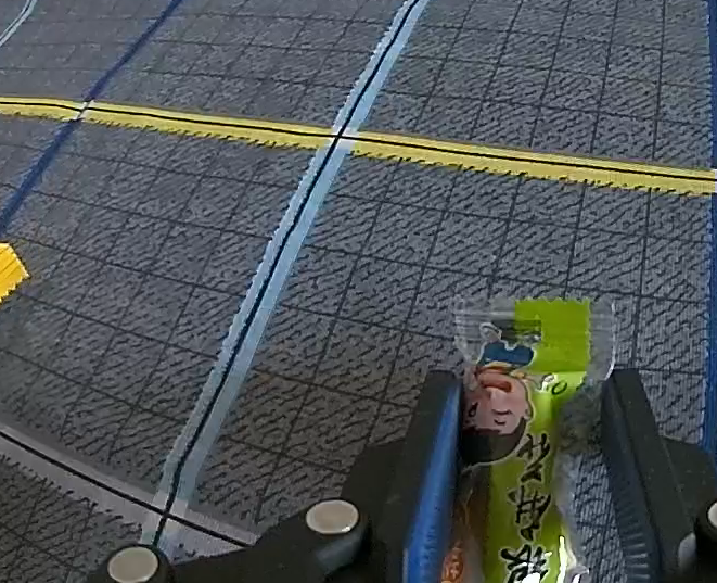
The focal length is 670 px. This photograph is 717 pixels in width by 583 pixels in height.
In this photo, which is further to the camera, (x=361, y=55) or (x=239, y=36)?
(x=239, y=36)

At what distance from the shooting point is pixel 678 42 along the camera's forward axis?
179mm

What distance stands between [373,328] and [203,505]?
5.4 cm

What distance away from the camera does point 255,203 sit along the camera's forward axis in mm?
175

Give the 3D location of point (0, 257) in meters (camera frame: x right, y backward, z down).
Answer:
(-0.098, -0.163, -0.006)

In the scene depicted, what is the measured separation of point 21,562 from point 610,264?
15.3 cm

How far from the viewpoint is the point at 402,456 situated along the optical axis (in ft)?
0.298

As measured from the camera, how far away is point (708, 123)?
6.22 inches

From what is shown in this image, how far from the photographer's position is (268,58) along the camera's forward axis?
8.35 inches

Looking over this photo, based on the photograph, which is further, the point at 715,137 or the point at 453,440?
the point at 715,137

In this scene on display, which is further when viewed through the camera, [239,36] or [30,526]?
[239,36]

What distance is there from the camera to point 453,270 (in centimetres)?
15.0

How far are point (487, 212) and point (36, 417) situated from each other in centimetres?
12.5

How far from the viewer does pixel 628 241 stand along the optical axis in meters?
0.144

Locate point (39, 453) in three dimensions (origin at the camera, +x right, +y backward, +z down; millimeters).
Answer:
(-79, -147, 40)

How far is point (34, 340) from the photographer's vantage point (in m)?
0.166

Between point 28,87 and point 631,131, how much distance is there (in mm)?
227

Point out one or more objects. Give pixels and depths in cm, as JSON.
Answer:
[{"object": "long green snack packet", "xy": [532, 549], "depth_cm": 9.9}]
